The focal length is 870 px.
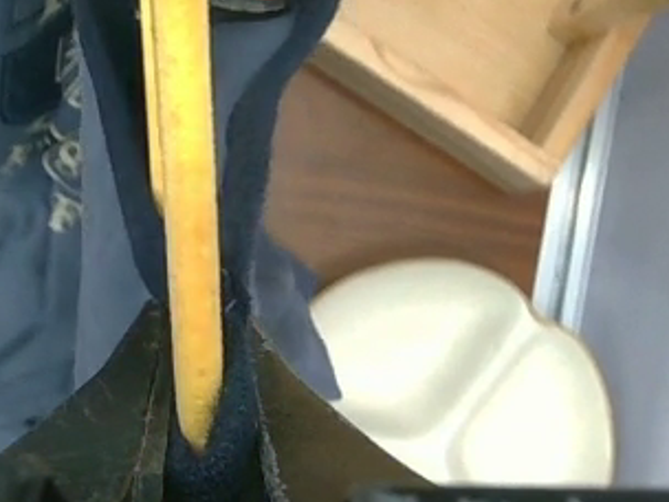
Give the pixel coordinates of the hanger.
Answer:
(168,1)

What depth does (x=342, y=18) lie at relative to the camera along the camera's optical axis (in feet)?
1.69

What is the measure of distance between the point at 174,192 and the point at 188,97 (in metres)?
0.01

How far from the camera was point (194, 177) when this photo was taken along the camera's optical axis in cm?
9.2

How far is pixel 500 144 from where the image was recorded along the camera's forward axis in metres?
0.49

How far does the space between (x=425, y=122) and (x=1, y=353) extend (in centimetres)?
26.5

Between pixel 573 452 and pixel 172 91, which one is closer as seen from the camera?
pixel 172 91

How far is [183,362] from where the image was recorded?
0.334ft

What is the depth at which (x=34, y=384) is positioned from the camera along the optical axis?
1.282 feet

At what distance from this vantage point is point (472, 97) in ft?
1.75

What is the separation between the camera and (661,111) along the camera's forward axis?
564mm

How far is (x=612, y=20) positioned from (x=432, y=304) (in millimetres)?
186

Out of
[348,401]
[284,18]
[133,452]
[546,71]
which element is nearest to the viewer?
[133,452]

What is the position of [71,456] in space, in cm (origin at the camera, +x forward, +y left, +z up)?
(7.9, 2.5, -1.9)

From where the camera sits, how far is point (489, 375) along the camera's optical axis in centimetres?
51.8

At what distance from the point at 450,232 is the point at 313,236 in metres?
0.08

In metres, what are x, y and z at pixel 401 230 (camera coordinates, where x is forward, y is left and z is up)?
(0.532, -0.039, 0.013)

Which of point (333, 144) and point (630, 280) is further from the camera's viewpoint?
point (630, 280)
